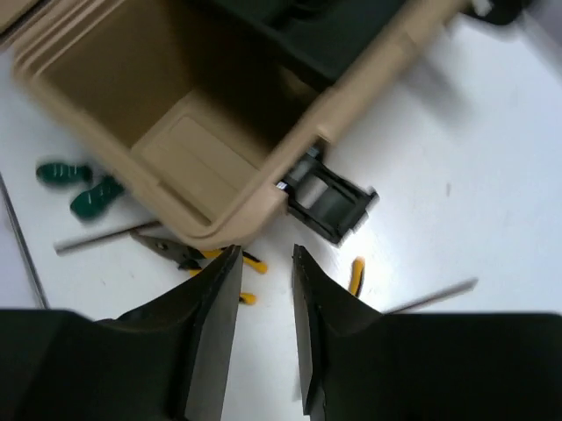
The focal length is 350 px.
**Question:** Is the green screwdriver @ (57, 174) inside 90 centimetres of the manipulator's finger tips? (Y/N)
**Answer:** Y

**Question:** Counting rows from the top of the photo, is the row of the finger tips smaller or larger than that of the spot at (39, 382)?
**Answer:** smaller

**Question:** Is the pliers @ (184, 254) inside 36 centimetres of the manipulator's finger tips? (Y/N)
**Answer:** Y

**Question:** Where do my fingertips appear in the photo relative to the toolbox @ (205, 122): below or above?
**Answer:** below

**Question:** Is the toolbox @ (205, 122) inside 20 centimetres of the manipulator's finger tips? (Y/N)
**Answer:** N

